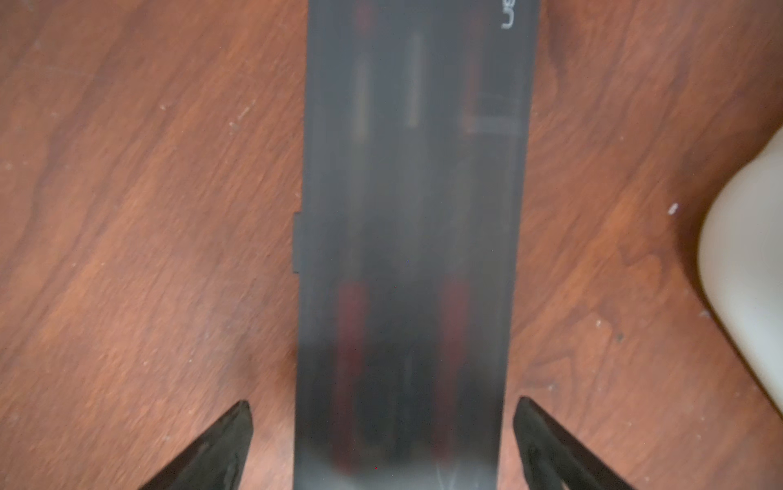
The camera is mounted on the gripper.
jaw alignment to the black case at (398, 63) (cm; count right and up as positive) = +0.5, +10.0
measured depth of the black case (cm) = 10.2
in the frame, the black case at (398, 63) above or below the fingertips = above
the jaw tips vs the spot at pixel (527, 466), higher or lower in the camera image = higher
